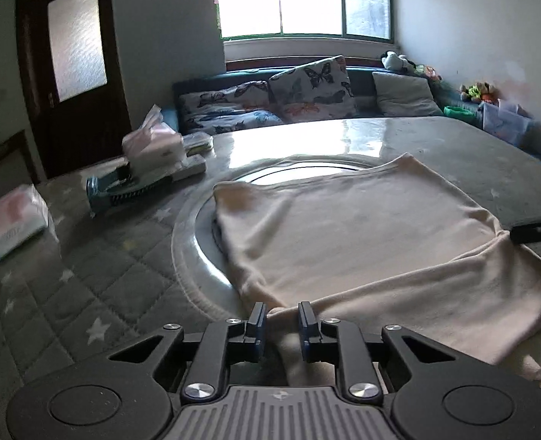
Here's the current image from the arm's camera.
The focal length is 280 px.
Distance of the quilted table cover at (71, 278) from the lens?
Roughly 23.0 cm from the viewpoint.
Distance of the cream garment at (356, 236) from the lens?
Roughly 25.3 cm from the viewpoint.
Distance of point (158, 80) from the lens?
Roughly 177.0 cm from the viewpoint.
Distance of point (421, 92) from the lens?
Roughly 202.9 cm from the viewpoint.
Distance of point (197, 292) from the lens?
Roughly 20.9 cm from the viewpoint.
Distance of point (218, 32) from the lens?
Roughly 174.2 cm from the viewpoint.
